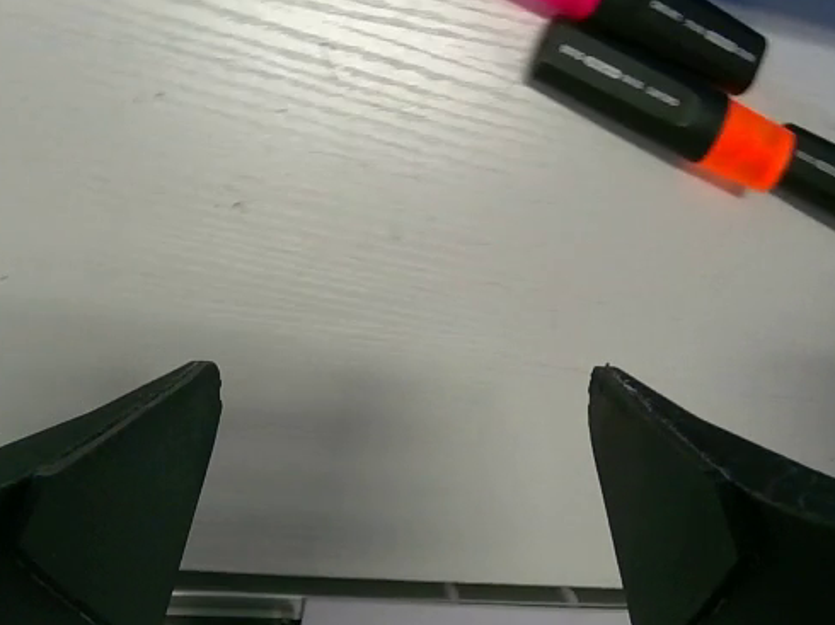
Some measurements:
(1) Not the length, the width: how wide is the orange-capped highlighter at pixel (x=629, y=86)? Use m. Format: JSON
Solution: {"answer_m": 0.025}
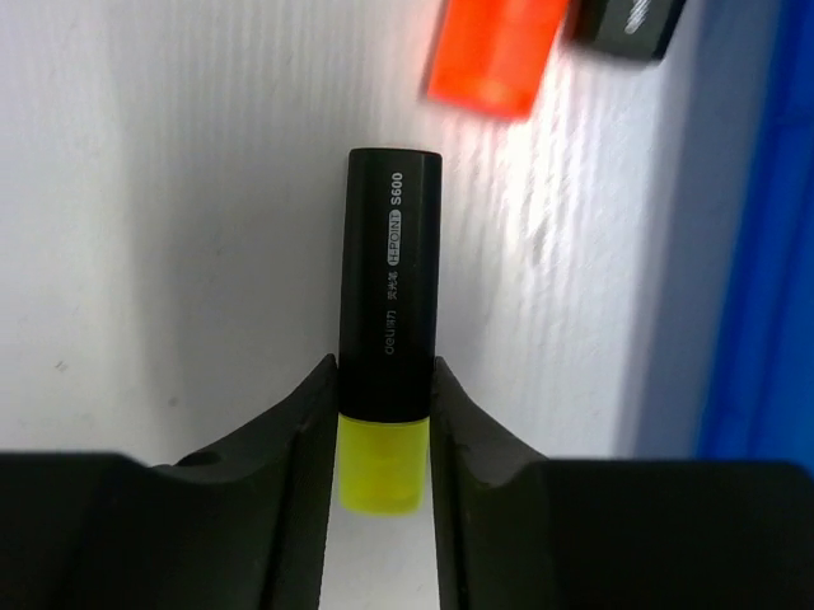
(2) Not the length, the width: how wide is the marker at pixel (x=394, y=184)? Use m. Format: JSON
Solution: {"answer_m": 0.025}
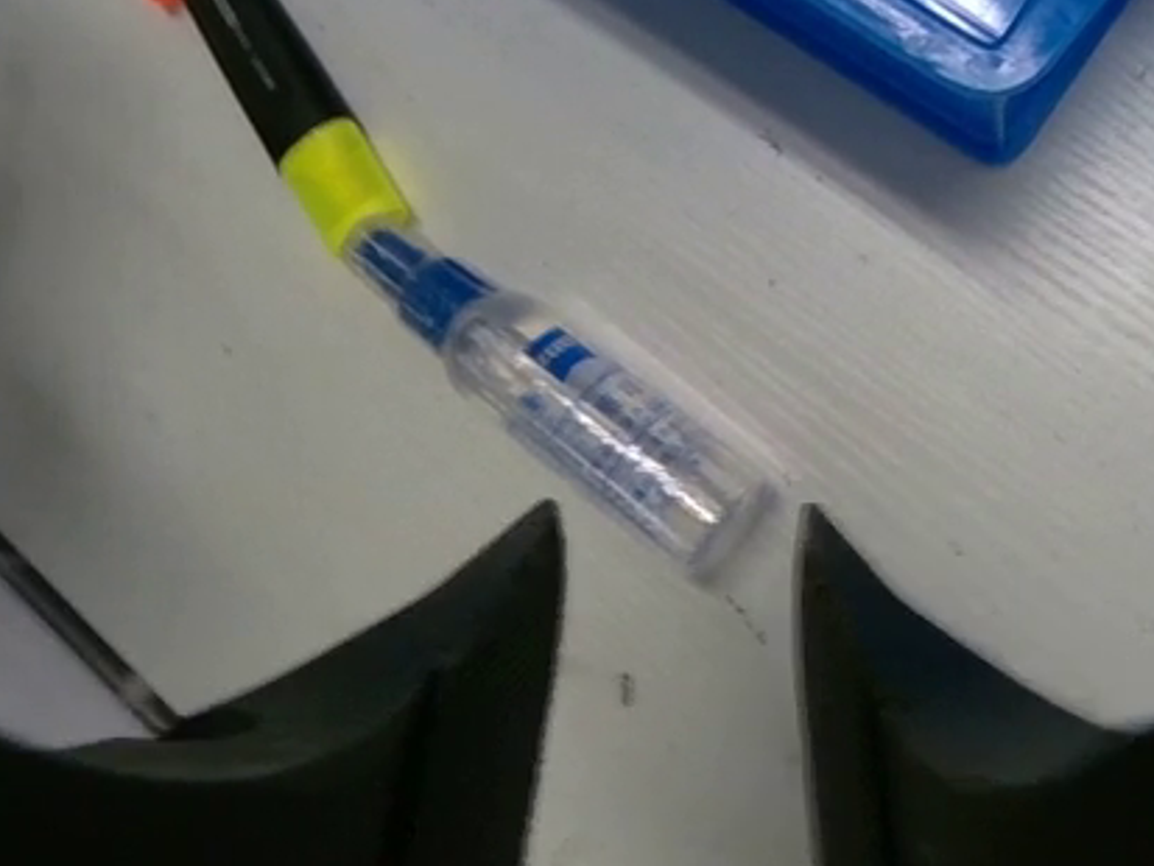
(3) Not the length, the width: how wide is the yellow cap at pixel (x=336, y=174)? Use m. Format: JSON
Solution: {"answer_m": 0.025}
